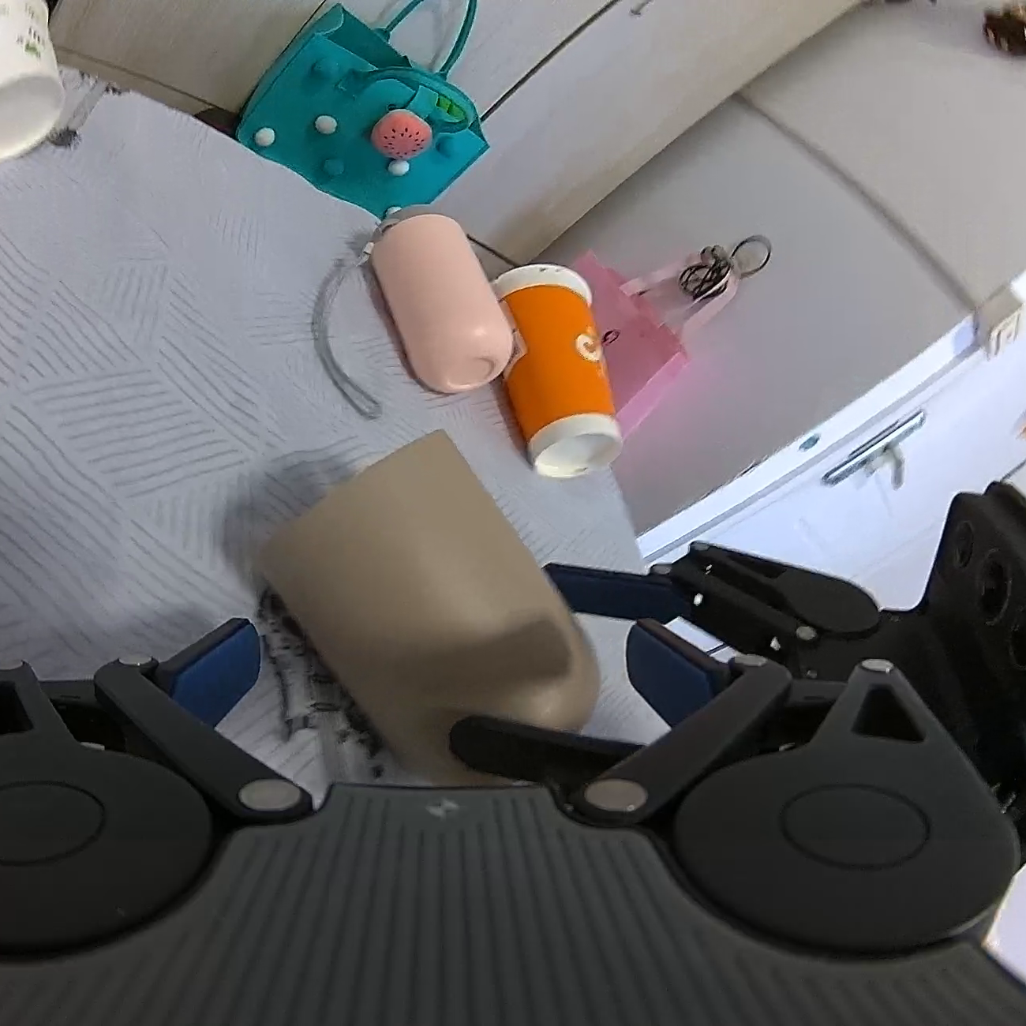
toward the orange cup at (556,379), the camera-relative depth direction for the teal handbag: closer
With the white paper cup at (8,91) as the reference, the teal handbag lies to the right in the picture.
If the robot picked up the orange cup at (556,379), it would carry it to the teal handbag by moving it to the left in the frame.
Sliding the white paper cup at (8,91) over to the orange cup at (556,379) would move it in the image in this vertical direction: down.
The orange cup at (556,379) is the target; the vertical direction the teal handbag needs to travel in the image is down.
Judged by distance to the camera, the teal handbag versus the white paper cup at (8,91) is farther.
